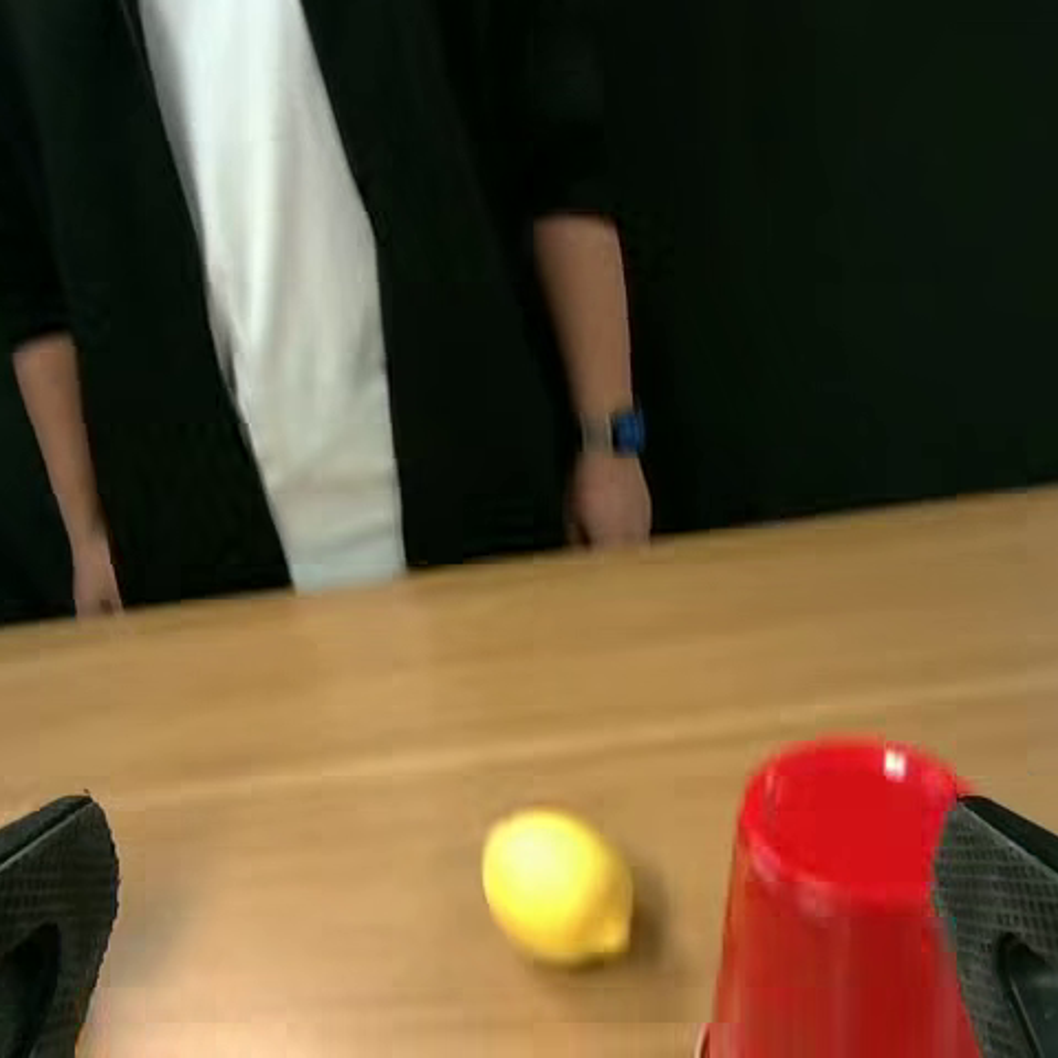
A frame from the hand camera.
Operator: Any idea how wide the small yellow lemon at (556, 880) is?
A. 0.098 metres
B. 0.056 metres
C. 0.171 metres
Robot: B
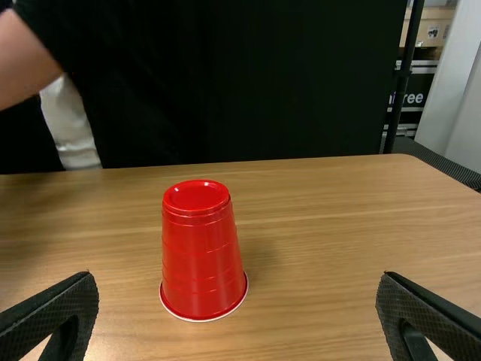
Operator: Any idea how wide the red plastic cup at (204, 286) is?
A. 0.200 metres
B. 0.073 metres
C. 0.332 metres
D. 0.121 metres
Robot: B
